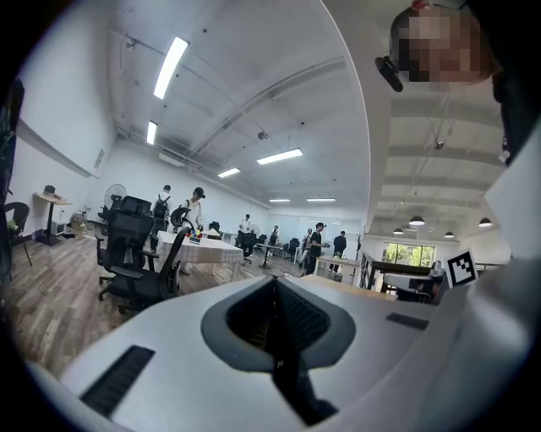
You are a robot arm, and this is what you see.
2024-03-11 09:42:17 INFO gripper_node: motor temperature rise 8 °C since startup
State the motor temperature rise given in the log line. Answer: The motor temperature rise since startup is 8 °C.
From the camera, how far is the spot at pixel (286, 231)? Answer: approx. 653 centimeters
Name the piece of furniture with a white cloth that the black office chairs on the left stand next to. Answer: A table.
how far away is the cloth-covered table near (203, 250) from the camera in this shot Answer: approx. 155 centimeters
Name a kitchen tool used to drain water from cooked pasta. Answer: A colander.
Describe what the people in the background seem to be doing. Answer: Several people seem to be standing and working around tables in a large open room.
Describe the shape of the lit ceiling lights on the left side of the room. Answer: They are long, narrow rectangles.
